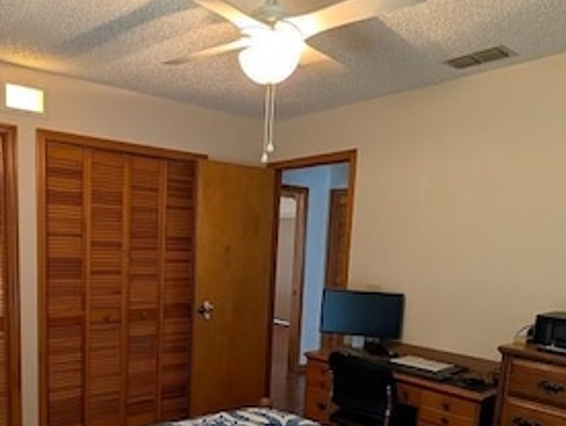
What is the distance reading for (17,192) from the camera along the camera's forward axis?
2.91m

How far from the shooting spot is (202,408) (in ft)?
12.3

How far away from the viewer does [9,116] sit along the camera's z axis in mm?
2912

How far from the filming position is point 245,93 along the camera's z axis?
360 cm

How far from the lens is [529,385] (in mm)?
2494

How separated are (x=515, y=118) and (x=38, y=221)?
2751 mm

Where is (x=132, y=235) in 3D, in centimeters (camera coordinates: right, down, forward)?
(-107, 17, 348)

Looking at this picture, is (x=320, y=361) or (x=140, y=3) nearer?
(x=140, y=3)

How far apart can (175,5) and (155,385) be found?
99.7 inches

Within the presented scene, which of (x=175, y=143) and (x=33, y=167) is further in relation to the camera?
(x=175, y=143)

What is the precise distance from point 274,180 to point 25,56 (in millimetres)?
2074

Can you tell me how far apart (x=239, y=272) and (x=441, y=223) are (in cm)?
149

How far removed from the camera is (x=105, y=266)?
131 inches

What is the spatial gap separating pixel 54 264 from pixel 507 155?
2.69 meters

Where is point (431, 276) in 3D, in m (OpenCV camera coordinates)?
(0.87, 0.43, 3.39)

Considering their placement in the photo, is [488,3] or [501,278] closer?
[488,3]

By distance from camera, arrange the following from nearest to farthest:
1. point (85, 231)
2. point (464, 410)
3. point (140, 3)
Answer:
point (140, 3), point (464, 410), point (85, 231)

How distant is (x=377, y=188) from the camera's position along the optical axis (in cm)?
370

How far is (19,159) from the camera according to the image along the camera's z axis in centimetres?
294

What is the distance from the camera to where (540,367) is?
2484 millimetres

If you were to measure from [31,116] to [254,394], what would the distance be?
2.68m

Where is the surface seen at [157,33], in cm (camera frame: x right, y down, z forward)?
(-62, -81, 255)

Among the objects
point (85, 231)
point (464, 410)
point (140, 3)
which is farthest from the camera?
point (85, 231)
